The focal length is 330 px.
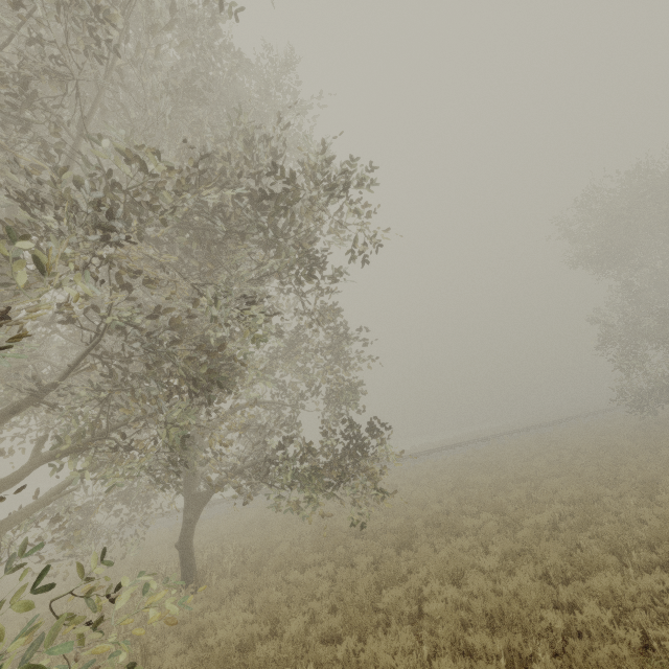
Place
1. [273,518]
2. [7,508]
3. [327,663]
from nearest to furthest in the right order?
[327,663] < [273,518] < [7,508]

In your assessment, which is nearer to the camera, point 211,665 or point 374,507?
point 211,665

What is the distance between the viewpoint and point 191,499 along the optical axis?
10.3 metres

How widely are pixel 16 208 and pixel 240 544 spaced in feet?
43.3

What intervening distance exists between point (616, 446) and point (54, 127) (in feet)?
76.6

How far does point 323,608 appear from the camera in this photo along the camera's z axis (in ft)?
24.2

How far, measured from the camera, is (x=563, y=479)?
13656mm

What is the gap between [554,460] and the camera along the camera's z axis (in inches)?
727

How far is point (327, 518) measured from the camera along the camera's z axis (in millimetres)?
14648

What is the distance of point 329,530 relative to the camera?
12.1 meters

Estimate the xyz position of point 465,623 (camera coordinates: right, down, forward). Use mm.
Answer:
(2390, 5265, 6094)

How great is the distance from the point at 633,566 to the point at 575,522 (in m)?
2.60

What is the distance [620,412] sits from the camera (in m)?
34.2

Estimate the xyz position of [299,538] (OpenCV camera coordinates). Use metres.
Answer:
(-1.37, 7.97, 13.05)

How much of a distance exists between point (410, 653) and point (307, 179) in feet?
28.4

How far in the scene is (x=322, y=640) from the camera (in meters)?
6.52

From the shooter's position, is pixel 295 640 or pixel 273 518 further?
pixel 273 518

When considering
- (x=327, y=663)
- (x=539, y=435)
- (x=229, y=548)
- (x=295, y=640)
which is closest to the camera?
(x=327, y=663)

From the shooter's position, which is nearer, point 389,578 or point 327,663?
point 327,663

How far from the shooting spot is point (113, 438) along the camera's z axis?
663cm

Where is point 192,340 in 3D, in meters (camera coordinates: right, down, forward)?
(-3.01, 0.12, 7.12)

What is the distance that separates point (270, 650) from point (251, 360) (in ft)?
24.0
